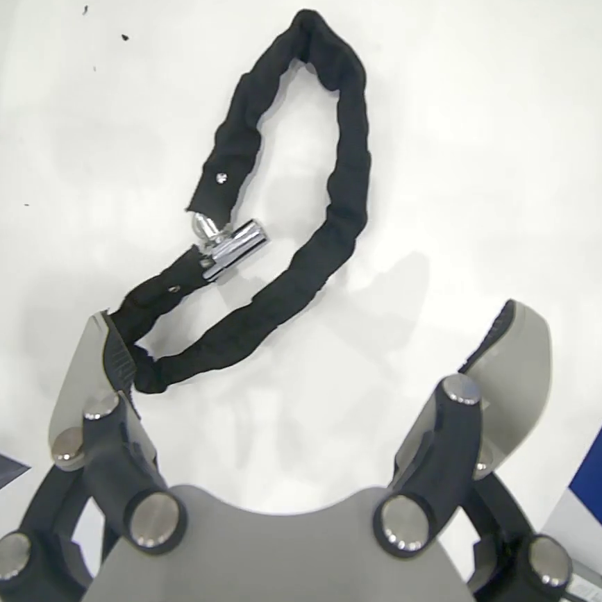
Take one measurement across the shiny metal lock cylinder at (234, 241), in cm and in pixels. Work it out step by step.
Real size ~ 4.6 cm
Edges: (198, 249), (266, 235)
Size in the image = sqrt((266 - 198)**2 + (249 - 235)**2) = 69 px
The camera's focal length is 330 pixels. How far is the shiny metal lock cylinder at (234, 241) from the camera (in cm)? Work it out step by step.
Depth = focal length * real size / size in the image = 330 * 4.6 / 69 = 22.0 cm
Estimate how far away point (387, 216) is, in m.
0.216
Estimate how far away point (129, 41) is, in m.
0.218
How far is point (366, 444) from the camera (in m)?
0.243
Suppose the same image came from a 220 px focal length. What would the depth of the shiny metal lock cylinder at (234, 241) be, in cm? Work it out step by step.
Depth = focal length * real size / size in the image = 220 * 4.6 / 69 = 14.7 cm
